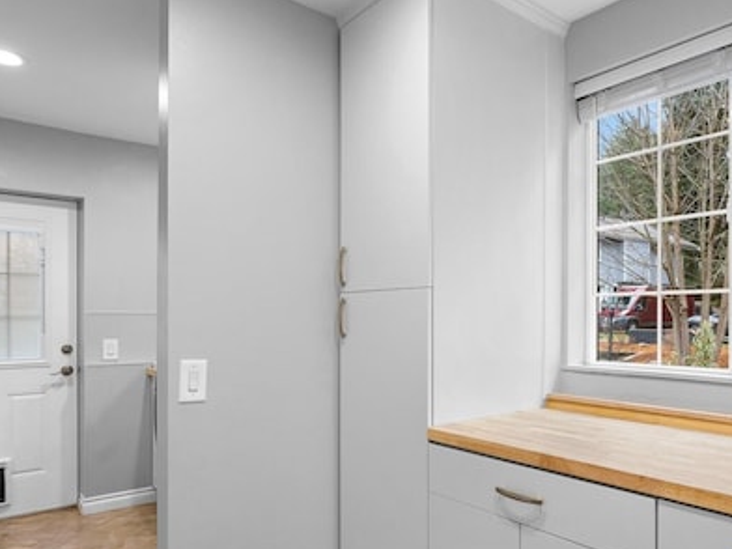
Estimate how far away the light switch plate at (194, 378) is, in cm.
193.4
